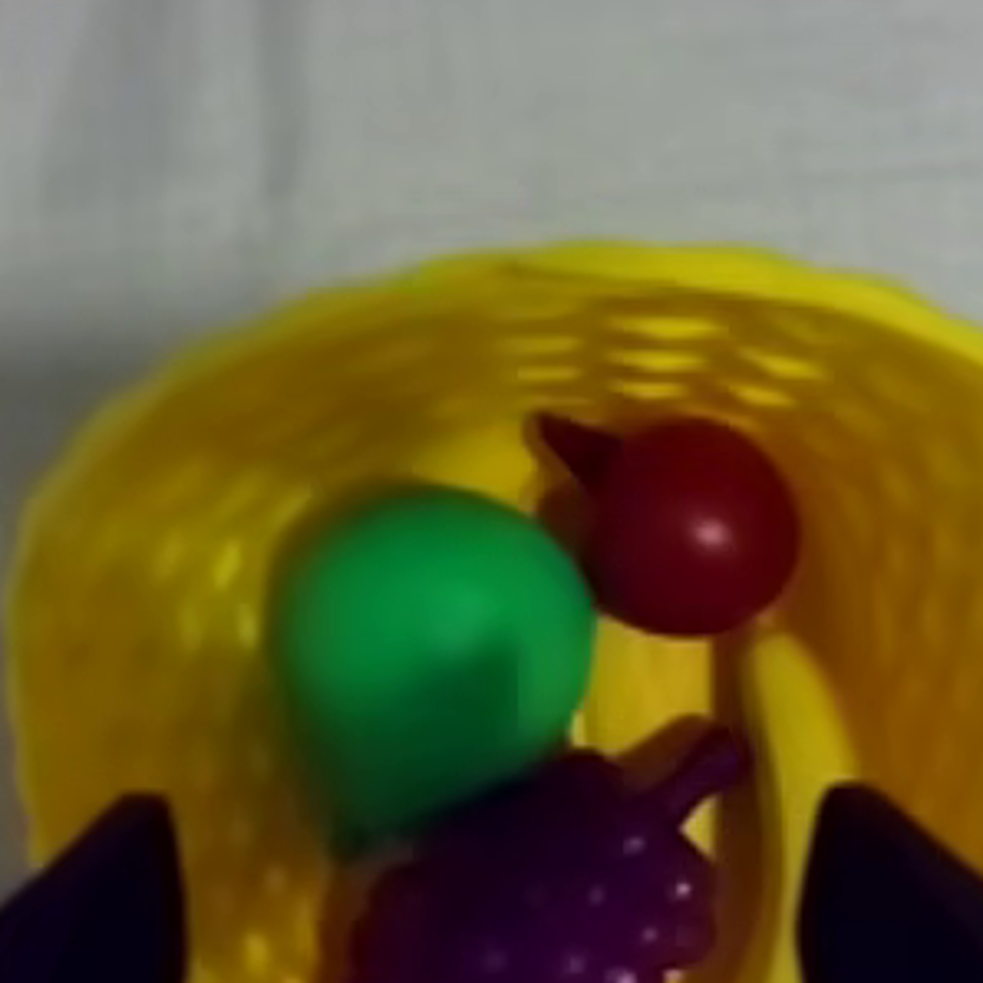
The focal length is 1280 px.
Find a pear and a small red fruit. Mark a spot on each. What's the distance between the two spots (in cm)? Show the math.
Pear: pixel (423, 651), depth ≈ 26.3 cm
Small red fruit: pixel (684, 526), depth ≈ 27.5 cm
Difference across the image ≈ 6.2 cm
Depth difference = 27.5 − 26.3 = 1.2 cm
Distance = √(difference across the image² + depth difference²) = √(6.2² + 1.2²) = 6.3 cm
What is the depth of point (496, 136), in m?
0.325
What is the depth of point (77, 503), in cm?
22.4
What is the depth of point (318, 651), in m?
0.268
